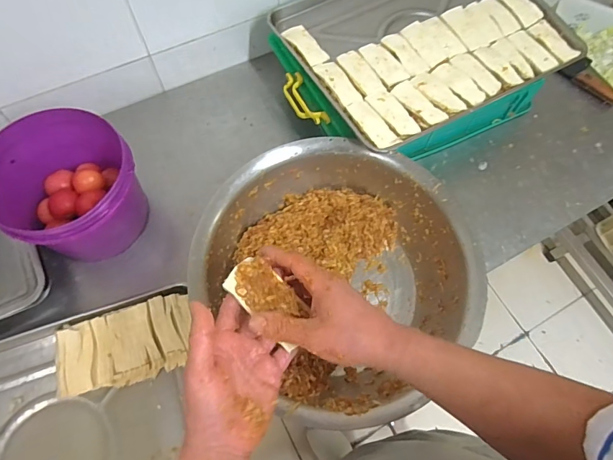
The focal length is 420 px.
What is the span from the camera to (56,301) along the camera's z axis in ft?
2.561

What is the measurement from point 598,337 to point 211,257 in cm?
150.8

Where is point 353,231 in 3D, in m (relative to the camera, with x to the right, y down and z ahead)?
(0.090, 0.002, 0.792)

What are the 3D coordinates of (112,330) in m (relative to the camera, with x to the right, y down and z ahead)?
(-0.326, 0.168, 0.719)

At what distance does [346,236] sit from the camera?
787 millimetres

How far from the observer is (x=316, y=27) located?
88.3cm

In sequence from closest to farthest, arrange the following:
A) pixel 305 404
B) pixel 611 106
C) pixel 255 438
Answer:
pixel 255 438, pixel 305 404, pixel 611 106

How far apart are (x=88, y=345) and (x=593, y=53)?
6.040 feet

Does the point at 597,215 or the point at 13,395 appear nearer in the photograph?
the point at 13,395

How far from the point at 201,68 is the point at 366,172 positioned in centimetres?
46.5

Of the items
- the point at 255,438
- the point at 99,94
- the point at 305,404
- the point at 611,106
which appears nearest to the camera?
the point at 255,438

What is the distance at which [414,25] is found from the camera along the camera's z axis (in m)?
0.875

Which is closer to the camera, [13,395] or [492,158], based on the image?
[13,395]

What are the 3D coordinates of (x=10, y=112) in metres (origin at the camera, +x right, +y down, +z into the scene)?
(-0.566, -0.226, 0.808)

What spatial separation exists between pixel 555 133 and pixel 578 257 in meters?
0.743

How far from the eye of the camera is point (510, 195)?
884mm

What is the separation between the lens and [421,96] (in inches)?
31.30

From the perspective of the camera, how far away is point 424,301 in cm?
77.7

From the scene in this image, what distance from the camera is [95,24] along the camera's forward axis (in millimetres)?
753

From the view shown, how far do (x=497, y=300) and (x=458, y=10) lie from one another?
1.049 meters

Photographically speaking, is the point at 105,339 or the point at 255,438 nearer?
the point at 255,438

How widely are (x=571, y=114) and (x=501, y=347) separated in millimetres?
840

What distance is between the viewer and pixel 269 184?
2.569 ft
